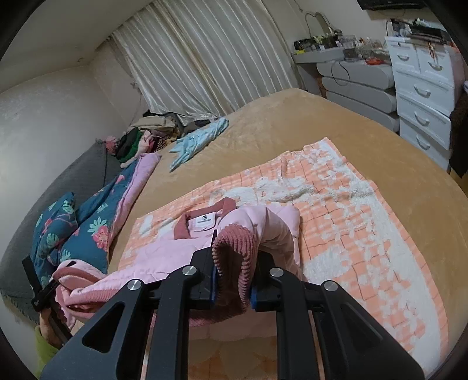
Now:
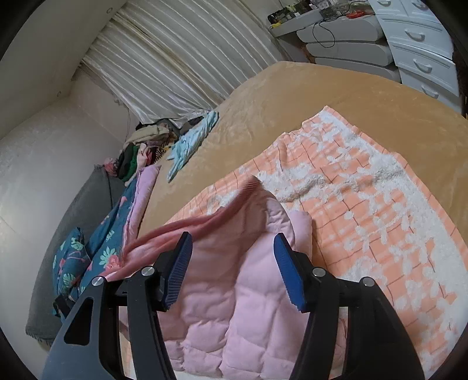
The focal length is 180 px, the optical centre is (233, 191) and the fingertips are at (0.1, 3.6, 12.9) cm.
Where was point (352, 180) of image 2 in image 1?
[333, 193]
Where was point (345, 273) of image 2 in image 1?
[321, 253]
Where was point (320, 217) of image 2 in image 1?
[306, 214]
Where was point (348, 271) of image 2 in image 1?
[323, 253]
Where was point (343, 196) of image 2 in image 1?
[326, 203]
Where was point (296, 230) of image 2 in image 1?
[287, 222]
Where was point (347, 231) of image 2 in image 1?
[325, 226]
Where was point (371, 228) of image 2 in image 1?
[343, 226]
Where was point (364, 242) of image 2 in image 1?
[337, 235]
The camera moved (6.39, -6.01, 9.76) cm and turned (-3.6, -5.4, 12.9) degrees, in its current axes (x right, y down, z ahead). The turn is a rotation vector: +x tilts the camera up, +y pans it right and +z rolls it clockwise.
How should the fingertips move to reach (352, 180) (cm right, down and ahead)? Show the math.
Same point in image 1: (333, 193)
Lens distortion: too large to triangulate
Depth by eye ≈ 27.5 cm
Right of the camera ≈ 21.6 cm
Down from the camera ≈ -2.0 cm
Offset = (right, down, depth) − fingertips = (21.6, -2.0, 27.5) − (0.1, 3.6, 12.9) = (21.5, -5.6, 14.6) cm
If I closed now, would that point be between the fingertips? no
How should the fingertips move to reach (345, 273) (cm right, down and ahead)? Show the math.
Same point in image 1: (321, 253)
Lens distortion: too large to triangulate
Depth by eye ≈ 20.8 cm
Right of the camera ≈ 16.6 cm
Down from the camera ≈ 12.1 cm
Offset = (right, down, depth) − fingertips = (16.6, 12.1, 20.8) − (0.1, 3.6, 12.9) = (16.5, 8.5, 7.9) cm
If I closed now, would that point be between the fingertips? no
